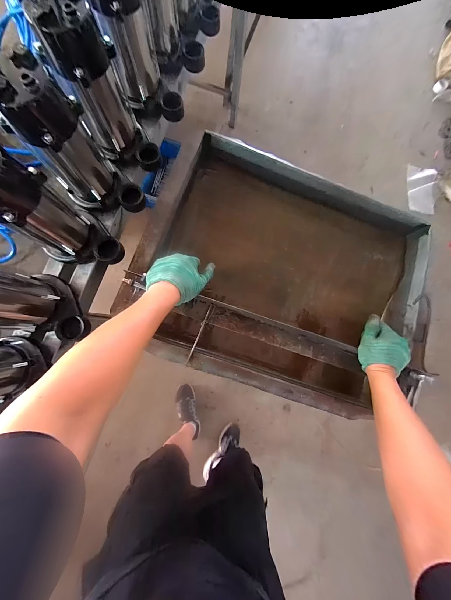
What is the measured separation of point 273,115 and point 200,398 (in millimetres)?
2098

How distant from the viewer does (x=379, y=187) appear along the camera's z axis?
1.587m

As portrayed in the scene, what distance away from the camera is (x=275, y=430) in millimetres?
1292

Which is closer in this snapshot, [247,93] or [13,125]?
[13,125]

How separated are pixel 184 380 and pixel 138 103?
1206 millimetres

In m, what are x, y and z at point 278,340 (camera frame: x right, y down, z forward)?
(0.127, 0.097, 0.501)

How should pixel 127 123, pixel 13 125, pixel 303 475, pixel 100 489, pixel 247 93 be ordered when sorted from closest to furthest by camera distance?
pixel 13 125 < pixel 127 123 < pixel 100 489 < pixel 303 475 < pixel 247 93

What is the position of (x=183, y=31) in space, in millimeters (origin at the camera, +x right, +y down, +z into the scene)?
(-117, -746, 583)

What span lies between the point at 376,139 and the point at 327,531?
251.9 cm

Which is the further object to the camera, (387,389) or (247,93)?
(247,93)

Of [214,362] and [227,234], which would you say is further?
[227,234]

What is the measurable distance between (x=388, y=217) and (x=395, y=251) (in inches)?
4.45

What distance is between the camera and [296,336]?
51.2 cm

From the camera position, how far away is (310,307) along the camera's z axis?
0.769m

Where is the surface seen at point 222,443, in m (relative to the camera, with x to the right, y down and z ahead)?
(-0.015, 0.782, 1.145)

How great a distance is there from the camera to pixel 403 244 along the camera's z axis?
2.181 feet

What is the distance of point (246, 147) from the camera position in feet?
1.912

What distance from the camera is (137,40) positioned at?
1.391ft

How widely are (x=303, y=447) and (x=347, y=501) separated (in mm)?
297

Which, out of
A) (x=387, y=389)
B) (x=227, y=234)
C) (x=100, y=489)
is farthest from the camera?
(x=100, y=489)

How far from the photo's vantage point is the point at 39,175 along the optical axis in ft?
1.026

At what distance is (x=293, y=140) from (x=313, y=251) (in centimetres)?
134.2

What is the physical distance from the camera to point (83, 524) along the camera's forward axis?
101.1 centimetres
